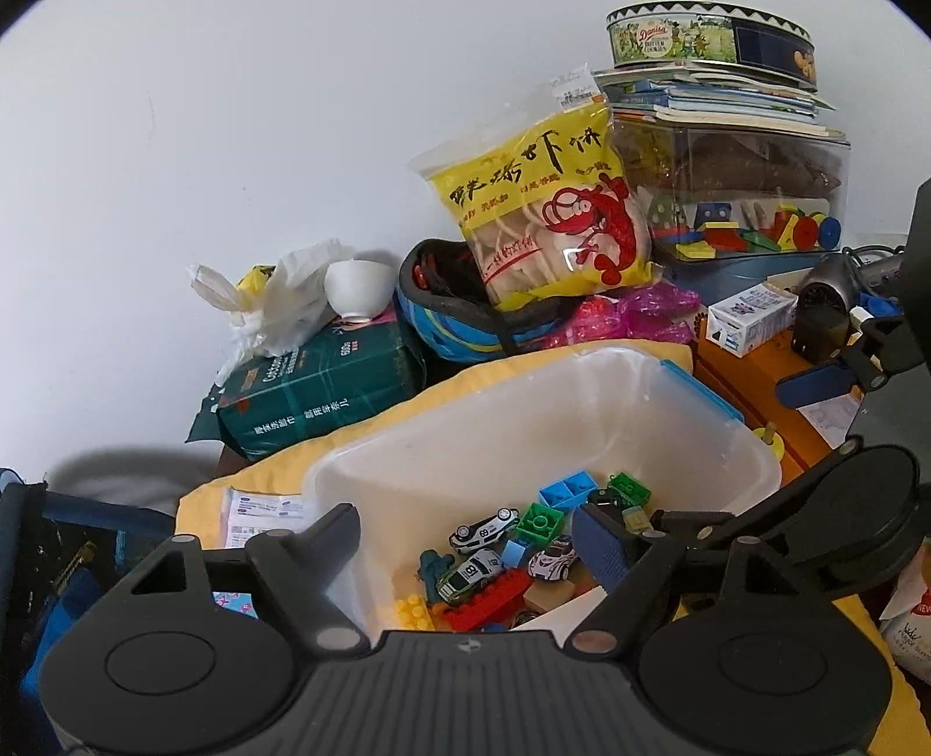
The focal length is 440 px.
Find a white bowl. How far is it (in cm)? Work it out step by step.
Location: (360, 287)
Opposite edges: (325, 291), (393, 291)
Span in the image = 393 - 325 = 68 px
True span ~ 8.4 cm
Distance = focal length * true span / span in the image = 440 * 8.4 / 68 = 54.4 cm
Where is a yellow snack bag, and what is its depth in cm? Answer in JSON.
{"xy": [535, 190], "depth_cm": 44.1}
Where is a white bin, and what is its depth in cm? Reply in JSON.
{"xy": [606, 410], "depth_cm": 33.6}
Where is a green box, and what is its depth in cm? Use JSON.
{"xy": [347, 374], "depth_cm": 47.8}
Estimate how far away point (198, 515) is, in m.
0.39
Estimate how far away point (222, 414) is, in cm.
47.1
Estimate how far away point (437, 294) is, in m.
0.48
